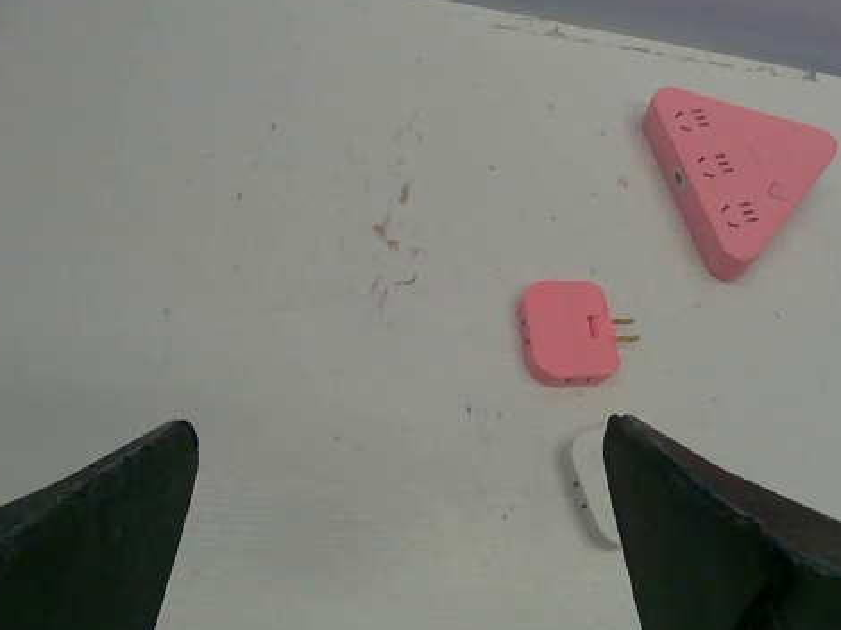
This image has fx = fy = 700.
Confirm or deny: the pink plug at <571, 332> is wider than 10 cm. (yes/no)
No
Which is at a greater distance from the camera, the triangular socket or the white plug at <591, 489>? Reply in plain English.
I think the triangular socket.
